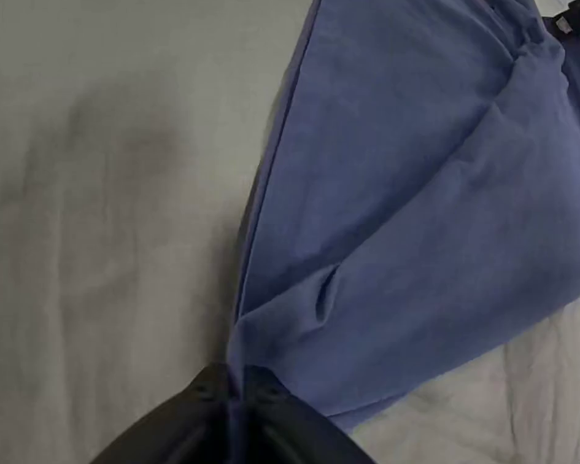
Roughly how far is point (44, 94) from point (13, 16) in the actual scene, in centimetres? 5.4cm.
Say which is nearer to the lens: point (37, 111) or point (121, 19). Point (37, 111).
How far from the camera would you say point (44, 94) is, in centimetres? 11.5cm.
